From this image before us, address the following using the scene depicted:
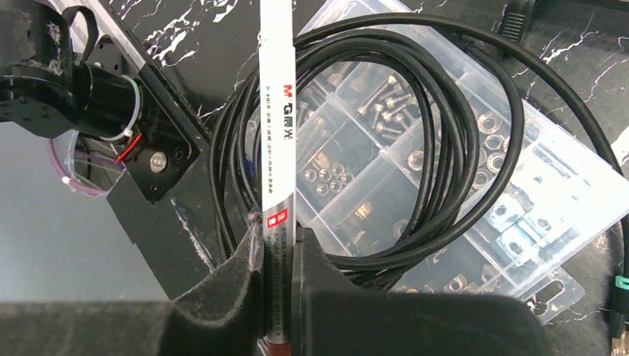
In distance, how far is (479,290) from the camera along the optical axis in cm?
21.5

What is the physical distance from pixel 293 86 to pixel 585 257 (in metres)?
0.196

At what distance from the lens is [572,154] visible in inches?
7.29

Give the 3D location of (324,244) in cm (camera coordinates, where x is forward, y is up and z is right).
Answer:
(22.7, -3.9, 0.6)

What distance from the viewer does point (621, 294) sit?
19.1 centimetres

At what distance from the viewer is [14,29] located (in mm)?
249

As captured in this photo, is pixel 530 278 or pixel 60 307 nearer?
pixel 60 307

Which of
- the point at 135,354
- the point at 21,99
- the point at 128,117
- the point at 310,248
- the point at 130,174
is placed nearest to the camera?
the point at 135,354

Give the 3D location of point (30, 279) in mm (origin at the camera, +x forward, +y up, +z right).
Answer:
(420, -114, -322)

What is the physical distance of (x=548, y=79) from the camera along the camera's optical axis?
7.78 inches

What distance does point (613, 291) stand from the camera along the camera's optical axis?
0.201m

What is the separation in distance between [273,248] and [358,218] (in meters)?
0.115

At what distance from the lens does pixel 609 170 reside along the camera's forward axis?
0.578 ft

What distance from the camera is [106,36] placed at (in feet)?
1.353

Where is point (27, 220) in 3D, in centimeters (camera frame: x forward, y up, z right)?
(43.9, -5.0, -33.9)

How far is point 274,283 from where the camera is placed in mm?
113

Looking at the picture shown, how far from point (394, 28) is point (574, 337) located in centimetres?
19.6

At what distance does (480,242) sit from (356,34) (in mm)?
139

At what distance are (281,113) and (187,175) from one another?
0.258 metres

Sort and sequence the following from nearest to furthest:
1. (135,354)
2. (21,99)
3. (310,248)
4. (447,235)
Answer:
1. (135,354)
2. (310,248)
3. (447,235)
4. (21,99)

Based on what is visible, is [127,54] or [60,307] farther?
[127,54]

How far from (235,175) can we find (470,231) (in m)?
0.149

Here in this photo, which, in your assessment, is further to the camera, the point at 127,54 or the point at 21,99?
the point at 127,54
